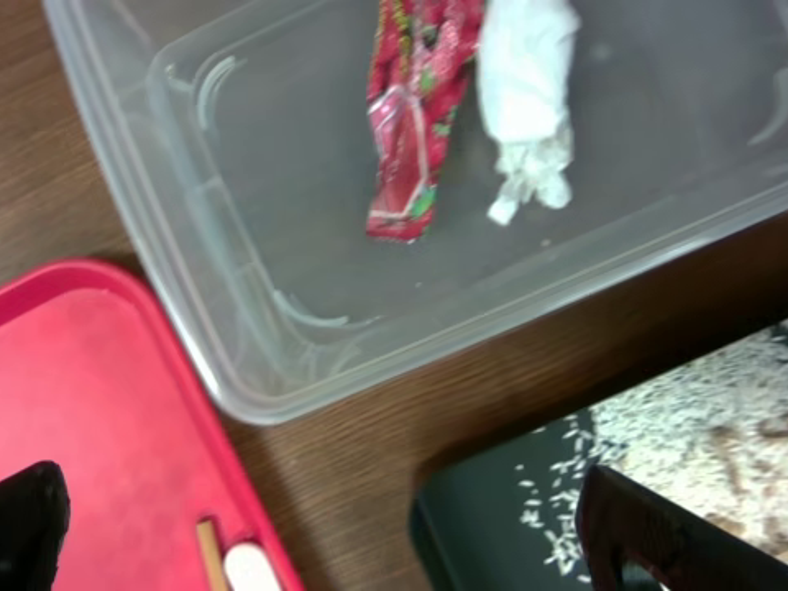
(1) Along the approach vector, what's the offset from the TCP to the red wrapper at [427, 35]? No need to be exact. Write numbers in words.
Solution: twenty-one centimetres
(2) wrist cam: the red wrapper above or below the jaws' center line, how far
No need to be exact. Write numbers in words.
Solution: up: eight centimetres
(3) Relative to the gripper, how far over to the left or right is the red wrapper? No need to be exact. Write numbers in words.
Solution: right: five centimetres
